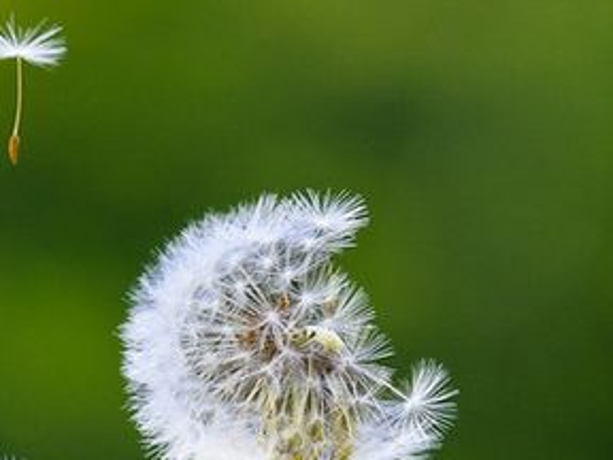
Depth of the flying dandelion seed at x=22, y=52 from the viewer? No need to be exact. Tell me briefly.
The camera is separated from the flying dandelion seed at x=22, y=52 by 27cm.
